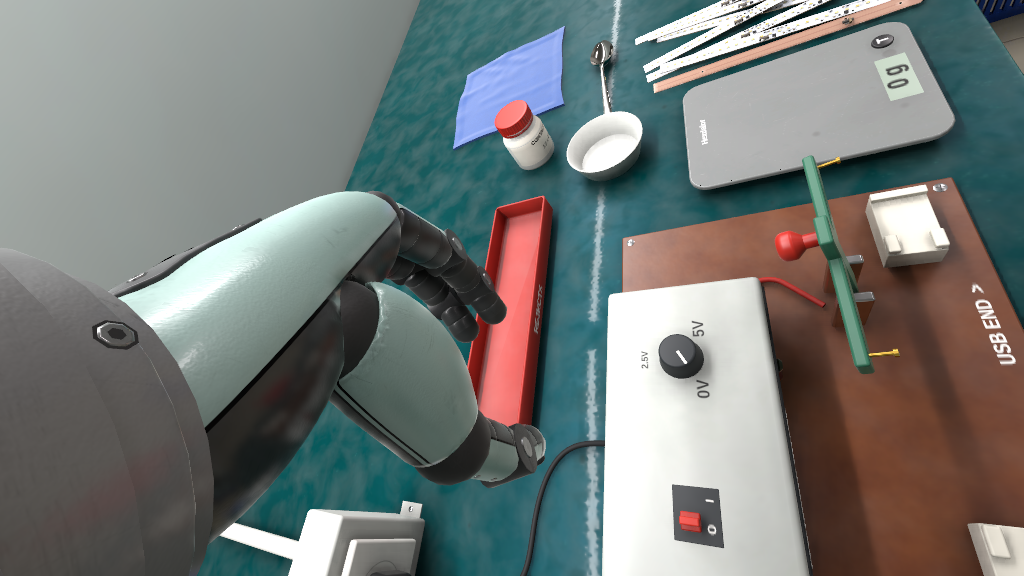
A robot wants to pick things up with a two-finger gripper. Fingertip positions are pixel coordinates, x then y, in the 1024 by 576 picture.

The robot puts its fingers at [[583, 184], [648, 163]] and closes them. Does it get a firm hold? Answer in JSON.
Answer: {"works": true}

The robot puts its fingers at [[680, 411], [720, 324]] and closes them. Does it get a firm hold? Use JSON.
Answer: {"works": false, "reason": "slips"}

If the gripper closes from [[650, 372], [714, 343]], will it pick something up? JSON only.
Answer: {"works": true}

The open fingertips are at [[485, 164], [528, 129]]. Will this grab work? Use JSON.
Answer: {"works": false, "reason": "finger_hits_object"}

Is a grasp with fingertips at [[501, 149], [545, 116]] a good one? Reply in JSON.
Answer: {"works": true}

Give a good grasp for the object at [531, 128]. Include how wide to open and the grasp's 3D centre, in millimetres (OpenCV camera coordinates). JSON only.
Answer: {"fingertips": [[499, 147], [544, 114]], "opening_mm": 79, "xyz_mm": [14, -232, 607]}

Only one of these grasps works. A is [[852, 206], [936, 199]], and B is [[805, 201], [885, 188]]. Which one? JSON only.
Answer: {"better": "A", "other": "misses"}

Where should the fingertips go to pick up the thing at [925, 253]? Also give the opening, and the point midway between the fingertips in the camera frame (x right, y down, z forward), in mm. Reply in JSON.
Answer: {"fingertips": [[857, 237], [950, 224]], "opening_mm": 59, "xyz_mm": [329, -48, 346]}

